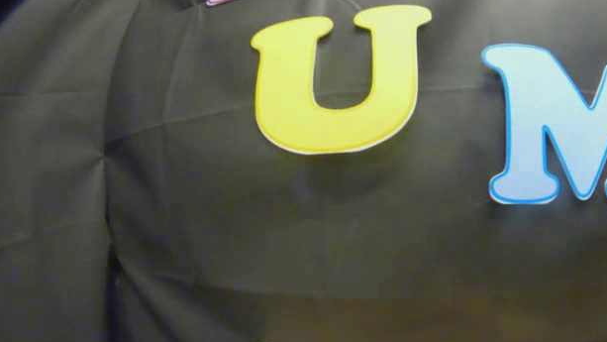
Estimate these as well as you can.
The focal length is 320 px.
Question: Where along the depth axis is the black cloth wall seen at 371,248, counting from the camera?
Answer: About 507 millimetres from the camera.

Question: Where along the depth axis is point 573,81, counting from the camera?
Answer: About 385 millimetres from the camera.

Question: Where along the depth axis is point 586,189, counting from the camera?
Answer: About 361 millimetres from the camera.

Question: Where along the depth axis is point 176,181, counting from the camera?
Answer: About 679 millimetres from the camera.

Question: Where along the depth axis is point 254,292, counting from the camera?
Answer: About 603 millimetres from the camera.

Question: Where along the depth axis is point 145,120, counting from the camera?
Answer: About 737 millimetres from the camera.

